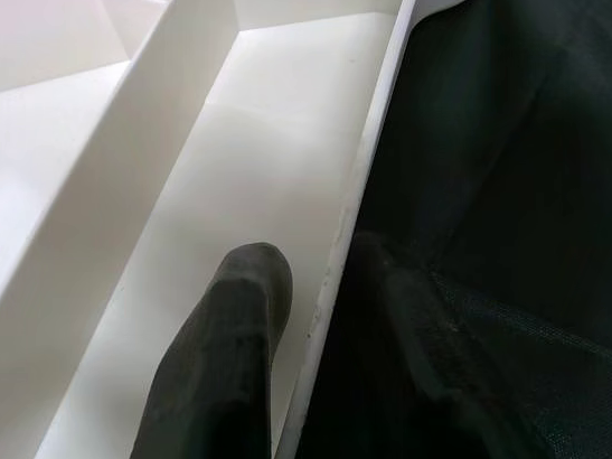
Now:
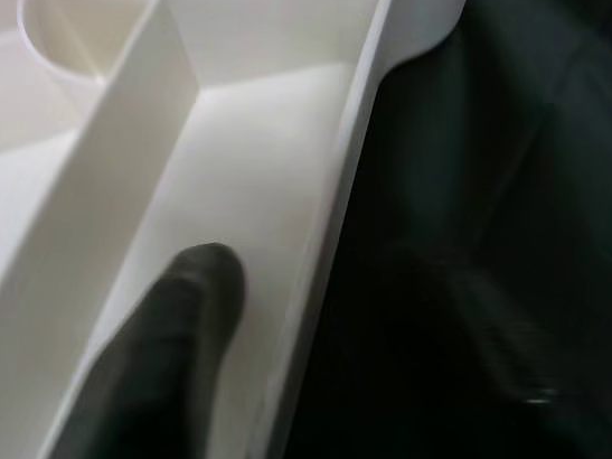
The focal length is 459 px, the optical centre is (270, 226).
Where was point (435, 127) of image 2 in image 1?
[464, 82]
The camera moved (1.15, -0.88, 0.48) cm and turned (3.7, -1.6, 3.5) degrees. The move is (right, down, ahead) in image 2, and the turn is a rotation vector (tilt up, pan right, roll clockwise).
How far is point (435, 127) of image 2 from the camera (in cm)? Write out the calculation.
Match in image 1: (464, 82)
Lens distortion: small
Without the rotation = (464, 82) rotated by (-3.7, 1.6, -3.5) degrees = (467, 101)
Parallax in x = 467 - 435 = 32 px
Pixels from centre = 467 - 270 = 197 px
Depth = (focal length * move right - pixels from centre * move ahead) / parallax = (459 * 1.15 - 197 * 0.48) / 32 = (527.85 - 94.56) / 32 = 433.29 / 32 = 13.5 cm
